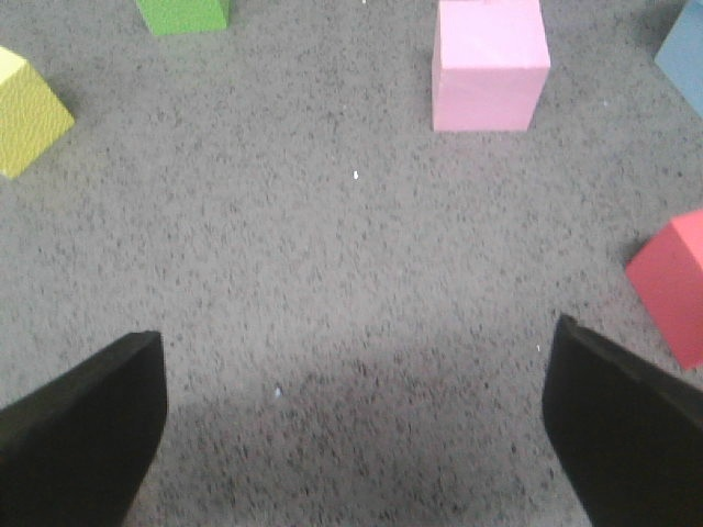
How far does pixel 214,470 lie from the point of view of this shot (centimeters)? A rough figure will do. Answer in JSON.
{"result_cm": 27}
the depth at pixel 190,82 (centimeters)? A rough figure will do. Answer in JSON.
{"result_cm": 40}
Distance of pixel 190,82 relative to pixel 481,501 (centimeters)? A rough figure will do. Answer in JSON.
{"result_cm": 34}
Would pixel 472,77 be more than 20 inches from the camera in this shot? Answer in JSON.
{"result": false}
